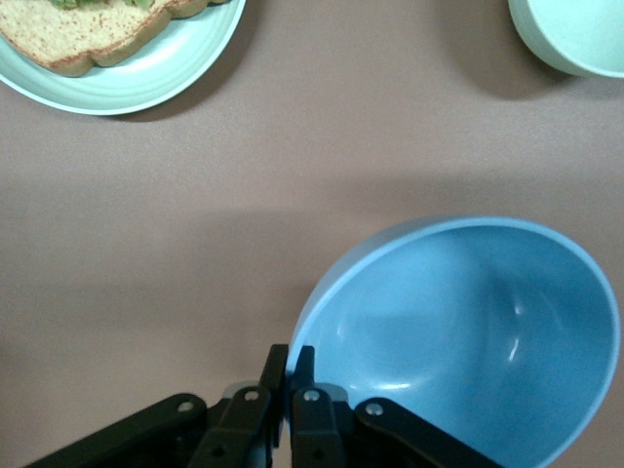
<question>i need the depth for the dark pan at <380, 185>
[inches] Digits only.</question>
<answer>not in the image</answer>
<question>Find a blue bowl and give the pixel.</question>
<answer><469, 331></answer>
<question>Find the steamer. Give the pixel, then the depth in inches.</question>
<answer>not visible</answer>
